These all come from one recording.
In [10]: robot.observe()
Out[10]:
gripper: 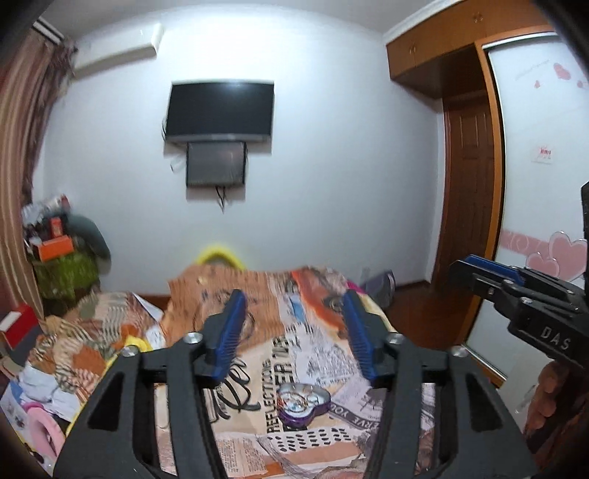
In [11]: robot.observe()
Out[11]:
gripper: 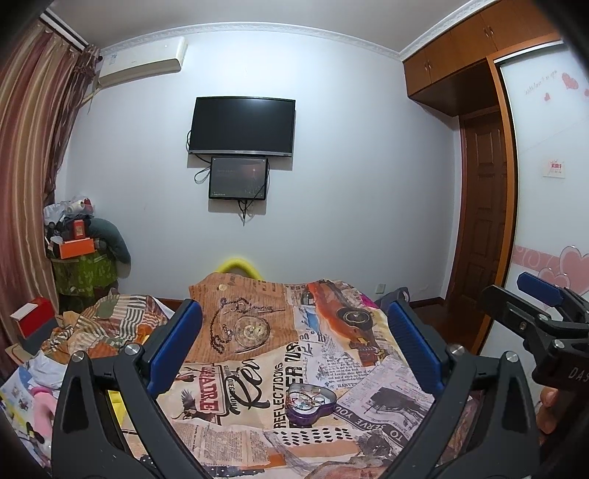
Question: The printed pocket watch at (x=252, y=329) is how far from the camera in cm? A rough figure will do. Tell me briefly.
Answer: Estimated at 73cm.

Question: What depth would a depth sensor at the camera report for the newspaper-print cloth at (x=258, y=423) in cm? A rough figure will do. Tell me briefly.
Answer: Roughly 31cm from the viewpoint.

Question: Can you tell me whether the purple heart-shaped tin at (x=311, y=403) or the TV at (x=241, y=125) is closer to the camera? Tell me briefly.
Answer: That would be the purple heart-shaped tin.

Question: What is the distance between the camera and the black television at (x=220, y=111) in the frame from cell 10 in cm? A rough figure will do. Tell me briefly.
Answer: That's 127cm.

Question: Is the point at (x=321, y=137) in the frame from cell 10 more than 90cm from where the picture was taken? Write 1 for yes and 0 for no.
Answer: 1

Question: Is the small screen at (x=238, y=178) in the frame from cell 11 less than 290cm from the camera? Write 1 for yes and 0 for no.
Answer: 1

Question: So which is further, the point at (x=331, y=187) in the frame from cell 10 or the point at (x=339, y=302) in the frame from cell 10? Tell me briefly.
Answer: The point at (x=331, y=187) in the frame from cell 10 is the farther one.

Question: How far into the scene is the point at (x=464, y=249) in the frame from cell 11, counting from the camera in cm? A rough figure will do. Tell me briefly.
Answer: The depth is 176cm.

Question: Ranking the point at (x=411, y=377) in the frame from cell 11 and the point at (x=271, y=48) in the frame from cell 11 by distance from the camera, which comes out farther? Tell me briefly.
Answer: The more distant is the point at (x=271, y=48) in the frame from cell 11.

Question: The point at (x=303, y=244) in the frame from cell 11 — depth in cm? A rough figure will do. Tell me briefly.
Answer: The point at (x=303, y=244) in the frame from cell 11 sits about 169cm away.

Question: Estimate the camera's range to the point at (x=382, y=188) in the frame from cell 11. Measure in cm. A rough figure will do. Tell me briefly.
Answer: Estimated at 173cm.

